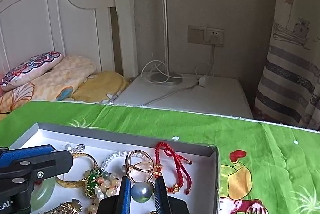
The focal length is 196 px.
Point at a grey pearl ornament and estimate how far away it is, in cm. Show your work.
Pixel: (142, 192)
Edges: (142, 182), (142, 203)
Apparent size = 203 - 182 = 21 px
True size ~ 1.3 cm
Depth = focal length * true size / apparent size = 196 * 1.3 / 21 = 12.1 cm
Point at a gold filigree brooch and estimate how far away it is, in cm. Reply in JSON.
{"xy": [56, 213], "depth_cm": 19.1}
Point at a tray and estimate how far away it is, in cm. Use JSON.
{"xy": [215, 179], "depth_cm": 19.4}
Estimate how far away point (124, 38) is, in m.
0.89
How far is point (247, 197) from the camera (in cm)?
19.6
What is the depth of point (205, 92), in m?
0.75
